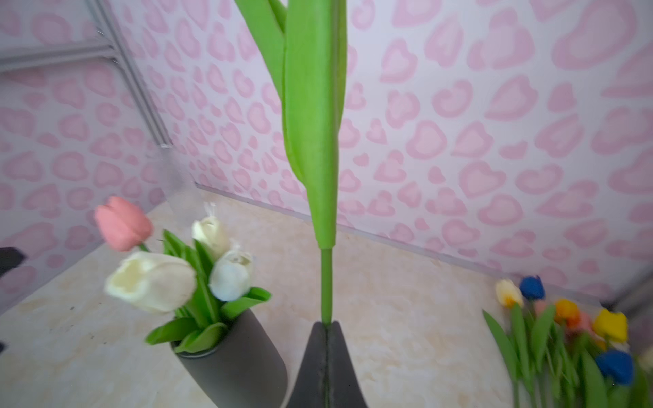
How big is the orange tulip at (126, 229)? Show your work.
Actual size ≈ 4.3 cm
Edge pixels: (106, 204), (138, 244)
Apparent size = √((138 - 106)² + (244 - 204)²) = 51 px
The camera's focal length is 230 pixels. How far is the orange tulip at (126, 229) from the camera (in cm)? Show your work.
Depth = focal length · actual size / apparent size = 230 · 4.3 / 51 = 19.4 cm
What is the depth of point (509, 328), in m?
0.407
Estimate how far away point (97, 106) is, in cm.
60.3
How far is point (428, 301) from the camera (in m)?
0.452
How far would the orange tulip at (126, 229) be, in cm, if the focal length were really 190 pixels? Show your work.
Depth = focal length · actual size / apparent size = 190 · 4.3 / 51 = 16.0 cm
